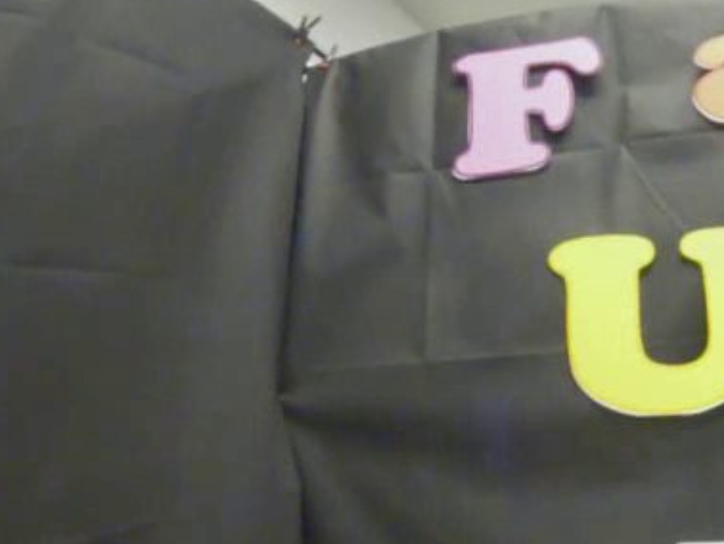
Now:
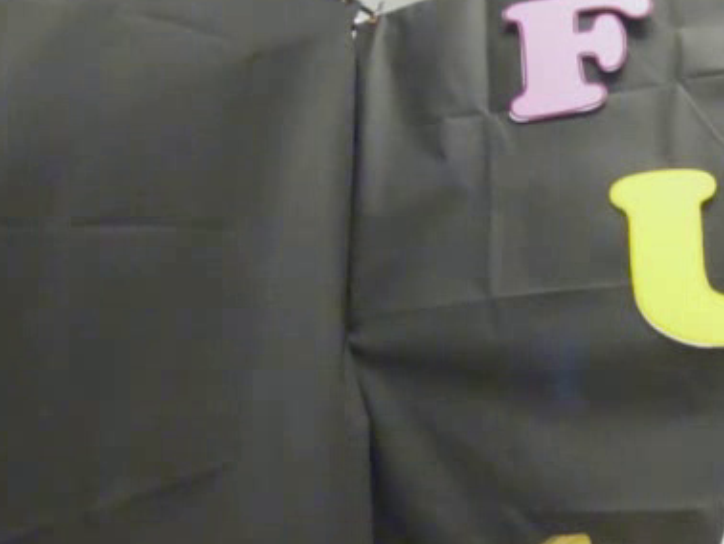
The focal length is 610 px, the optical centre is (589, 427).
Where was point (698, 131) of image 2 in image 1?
[639, 195]
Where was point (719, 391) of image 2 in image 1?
[652, 459]
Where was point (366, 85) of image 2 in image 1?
[312, 134]
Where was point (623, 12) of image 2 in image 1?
[573, 68]
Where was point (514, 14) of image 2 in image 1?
[464, 66]
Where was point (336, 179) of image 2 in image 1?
[277, 230]
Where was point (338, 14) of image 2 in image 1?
[290, 56]
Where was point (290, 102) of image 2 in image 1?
[237, 148]
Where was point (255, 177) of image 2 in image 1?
[198, 225]
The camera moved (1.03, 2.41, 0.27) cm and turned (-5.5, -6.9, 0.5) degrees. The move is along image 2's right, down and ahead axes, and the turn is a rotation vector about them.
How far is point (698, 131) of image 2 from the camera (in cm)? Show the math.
In image 1: (639, 195)
Lens distortion: too large to triangulate
Estimated depth ≈ 87.5 cm
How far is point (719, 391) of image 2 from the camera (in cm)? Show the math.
In image 1: (652, 459)
Lens distortion: small
Without the rotation = (652, 459) rotated by (5.5, 6.9, -0.5) degrees = (728, 399)
Shift in x = 728 − 719 = 9 px, too small to triangulate
Estimated depth ≈ 91.8 cm
